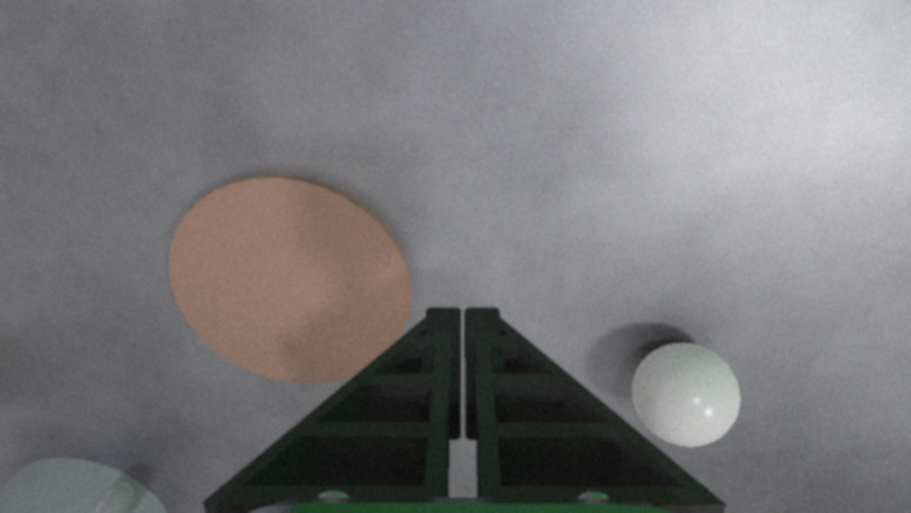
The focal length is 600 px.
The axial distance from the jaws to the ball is 5.2 centimetres.
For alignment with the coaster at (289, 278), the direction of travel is left.
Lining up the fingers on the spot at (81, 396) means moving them 18.0 centimetres to the left and 11.6 centimetres down.
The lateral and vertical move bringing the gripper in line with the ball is 8.4 centimetres to the right and 7.2 centimetres down.
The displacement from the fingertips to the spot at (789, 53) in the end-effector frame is 10.7 centimetres to the right, 4.4 centimetres up and 8.9 centimetres forward.
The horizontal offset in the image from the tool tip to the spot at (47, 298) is 17.8 centimetres to the left.
